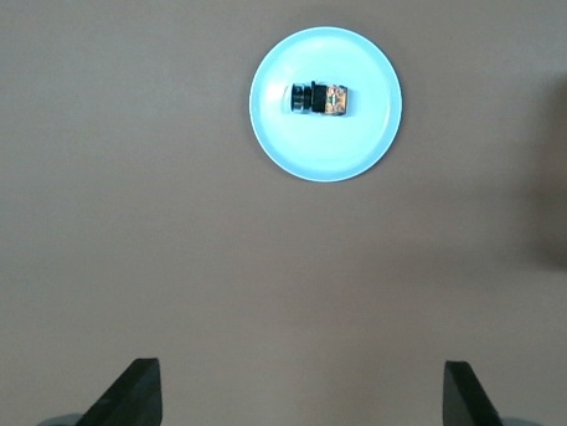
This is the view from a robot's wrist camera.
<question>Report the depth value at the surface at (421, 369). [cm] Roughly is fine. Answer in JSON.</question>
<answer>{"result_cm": 65}</answer>
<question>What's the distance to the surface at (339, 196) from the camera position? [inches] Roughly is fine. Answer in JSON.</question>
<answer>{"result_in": 24}</answer>
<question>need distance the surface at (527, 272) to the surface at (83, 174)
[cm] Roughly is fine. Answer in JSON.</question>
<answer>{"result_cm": 60}</answer>
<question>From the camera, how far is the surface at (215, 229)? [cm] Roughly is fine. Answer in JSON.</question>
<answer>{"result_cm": 65}</answer>
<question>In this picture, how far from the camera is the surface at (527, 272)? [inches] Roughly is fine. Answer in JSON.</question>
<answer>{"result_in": 24}</answer>
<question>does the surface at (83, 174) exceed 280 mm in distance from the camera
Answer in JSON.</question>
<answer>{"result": true}</answer>
